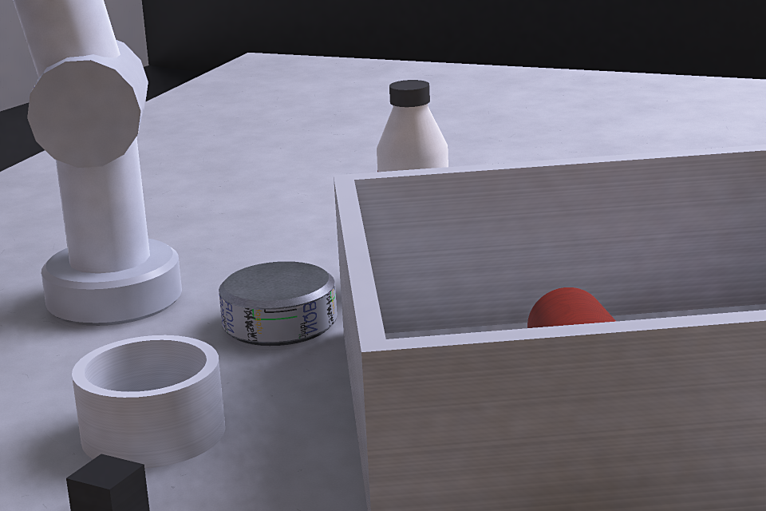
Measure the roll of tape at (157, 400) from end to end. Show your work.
Real size ≈ 8.8 cm
Edges: (77, 409), (221, 393)
Apparent size = √((221 - 77)² + (409 - 393)²) = 145 px
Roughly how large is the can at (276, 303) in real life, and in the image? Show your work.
Real size ≈ 8.3 cm
Edges: (220, 308), (335, 298)
Apparent size = √((335 - 220)² + (308 - 298)²) = 115 px
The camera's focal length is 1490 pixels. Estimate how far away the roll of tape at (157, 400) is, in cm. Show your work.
Depth = focal length × real size / apparent size = 1490 × 8.8 / 145 = 90.4 cm
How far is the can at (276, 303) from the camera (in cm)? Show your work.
Depth = focal length × real size / apparent size = 1490 × 8.3 / 115 = 107.5 cm
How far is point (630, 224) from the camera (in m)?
1.052
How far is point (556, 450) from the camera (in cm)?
78.5
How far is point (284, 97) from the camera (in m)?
1.721
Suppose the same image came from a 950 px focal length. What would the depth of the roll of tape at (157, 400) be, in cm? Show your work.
Depth = focal length × real size / apparent size = 950 × 8.8 / 145 = 57.7 cm
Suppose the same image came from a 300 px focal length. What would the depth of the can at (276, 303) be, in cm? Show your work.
Depth = focal length × real size / apparent size = 300 × 8.3 / 115 = 21.7 cm
